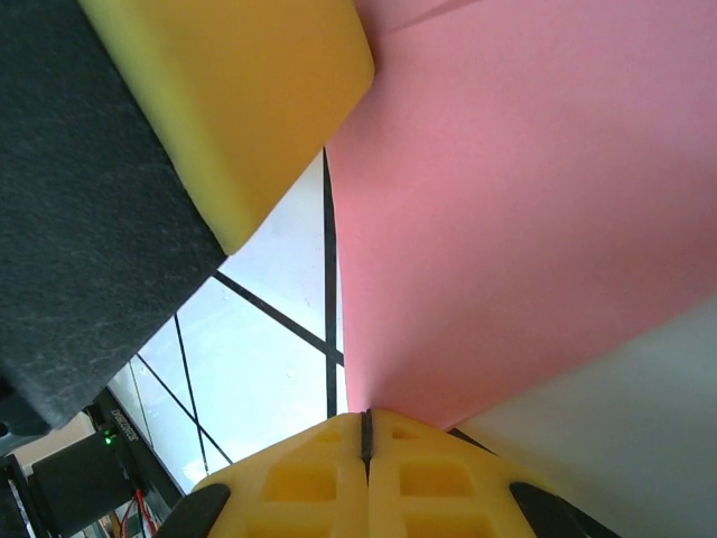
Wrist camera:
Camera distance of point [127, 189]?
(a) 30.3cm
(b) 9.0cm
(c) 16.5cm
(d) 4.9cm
(d) 4.9cm

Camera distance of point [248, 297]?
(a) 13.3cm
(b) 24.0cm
(a) 13.3cm

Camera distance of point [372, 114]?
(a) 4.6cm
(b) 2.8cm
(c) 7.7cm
(c) 7.7cm

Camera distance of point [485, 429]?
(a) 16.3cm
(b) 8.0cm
(b) 8.0cm

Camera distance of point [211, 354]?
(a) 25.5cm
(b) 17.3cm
(b) 17.3cm

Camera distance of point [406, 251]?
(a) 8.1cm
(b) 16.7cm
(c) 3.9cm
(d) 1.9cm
(a) 8.1cm

